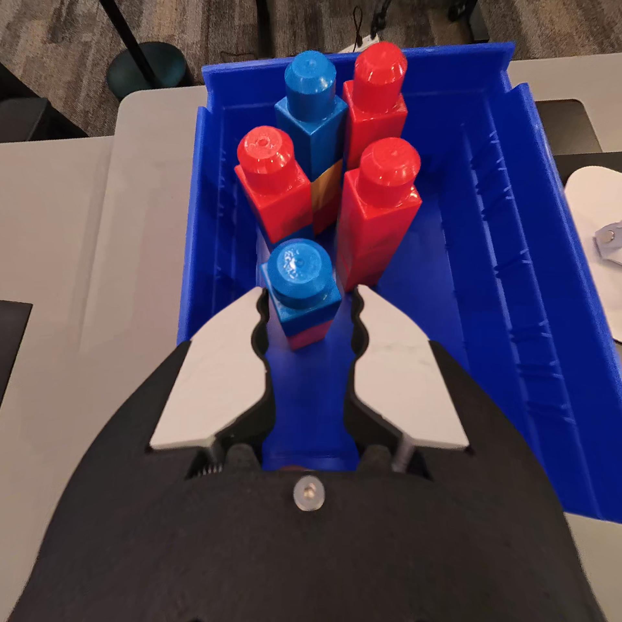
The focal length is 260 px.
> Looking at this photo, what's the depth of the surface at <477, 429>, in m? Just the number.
0.064
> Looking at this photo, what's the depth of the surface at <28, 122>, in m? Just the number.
0.445
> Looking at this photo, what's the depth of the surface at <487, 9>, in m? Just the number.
1.336
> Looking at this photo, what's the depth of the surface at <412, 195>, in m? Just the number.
0.133
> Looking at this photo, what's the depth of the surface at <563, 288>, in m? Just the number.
0.144
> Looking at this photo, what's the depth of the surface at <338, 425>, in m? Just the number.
0.216
